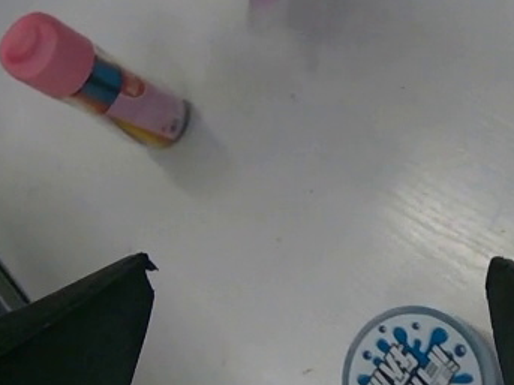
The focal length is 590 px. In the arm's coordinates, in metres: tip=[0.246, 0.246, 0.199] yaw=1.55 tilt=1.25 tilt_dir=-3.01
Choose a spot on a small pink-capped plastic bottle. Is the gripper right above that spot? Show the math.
Small pink-capped plastic bottle: at (45, 54)
Going straight down, the gripper lands at: (444, 326)
Error right in the image ≈ -0.198 m
Error up in the image ≈ 0.151 m
Image right, in the arm's axes = (cos(yaw), sin(yaw)) = (cos(1.55), sin(1.55)) = (0.021, 1.000)
Image up, in the arm's axes = (-sin(yaw), cos(yaw)) = (-1.000, 0.021)
Move = error right * image right + error up * image up = -0.198 * (0.021, 1.000) + 0.151 * (-1.000, 0.021) = (-0.155, -0.195) m
Target = tip + move = (0.246, 0.246) + (-0.155, -0.195) = (0.091, 0.051) m
Distance to move = sqrt((-0.155)^2 + (-0.195)^2) = 0.249 m
Lined up (within 0.02 m)? 0.249 >= 0.02, so no
